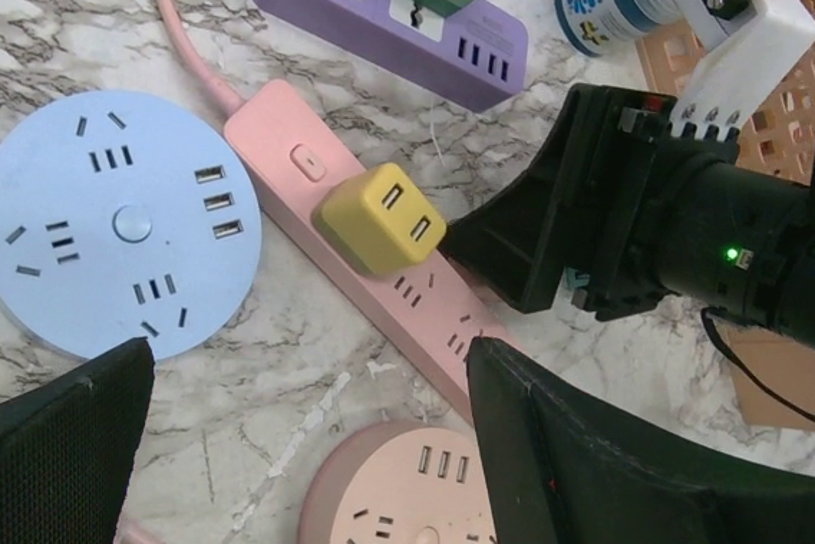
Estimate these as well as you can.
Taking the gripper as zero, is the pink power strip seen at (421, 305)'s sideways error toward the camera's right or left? right
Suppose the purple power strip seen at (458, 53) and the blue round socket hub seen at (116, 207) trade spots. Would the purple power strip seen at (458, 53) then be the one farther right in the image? no
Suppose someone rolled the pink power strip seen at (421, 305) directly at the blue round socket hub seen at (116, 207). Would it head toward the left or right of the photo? left
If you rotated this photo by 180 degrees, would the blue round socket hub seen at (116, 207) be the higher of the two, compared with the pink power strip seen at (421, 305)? no
